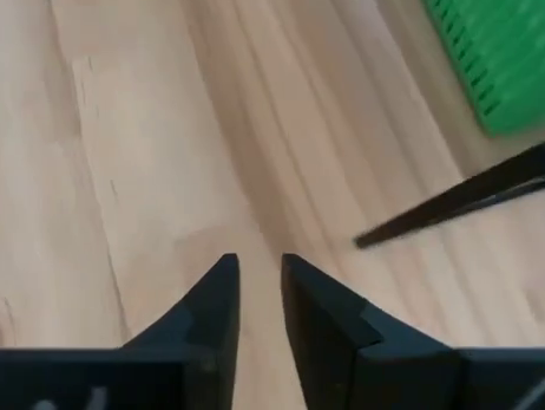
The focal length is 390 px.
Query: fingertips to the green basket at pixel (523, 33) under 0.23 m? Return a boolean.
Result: False
